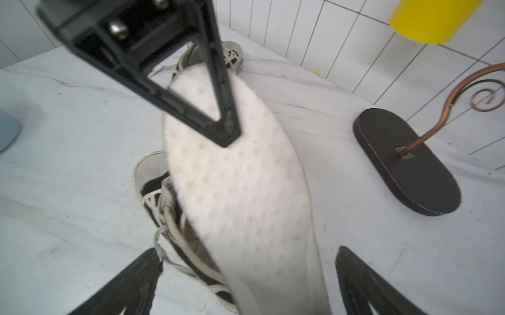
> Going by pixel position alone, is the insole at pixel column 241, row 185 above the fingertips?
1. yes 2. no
1.
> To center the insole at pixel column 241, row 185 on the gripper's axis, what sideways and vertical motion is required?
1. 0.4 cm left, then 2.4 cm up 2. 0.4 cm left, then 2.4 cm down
1.
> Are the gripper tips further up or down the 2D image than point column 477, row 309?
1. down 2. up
2.
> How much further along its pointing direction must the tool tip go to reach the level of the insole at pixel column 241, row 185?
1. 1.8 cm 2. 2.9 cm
2.
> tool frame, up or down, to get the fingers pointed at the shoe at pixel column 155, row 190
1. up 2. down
2.
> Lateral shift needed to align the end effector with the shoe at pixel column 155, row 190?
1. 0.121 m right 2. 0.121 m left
2.
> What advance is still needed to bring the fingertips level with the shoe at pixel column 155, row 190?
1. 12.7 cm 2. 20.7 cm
1.
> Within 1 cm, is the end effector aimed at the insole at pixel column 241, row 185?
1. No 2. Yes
1.
